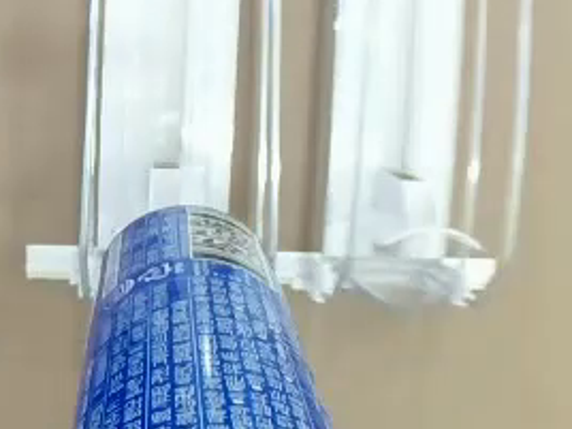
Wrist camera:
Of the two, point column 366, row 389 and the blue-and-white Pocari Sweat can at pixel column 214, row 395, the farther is point column 366, row 389.
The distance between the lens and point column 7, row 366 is 384 millimetres.
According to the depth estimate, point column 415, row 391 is 428 millimetres from the camera.
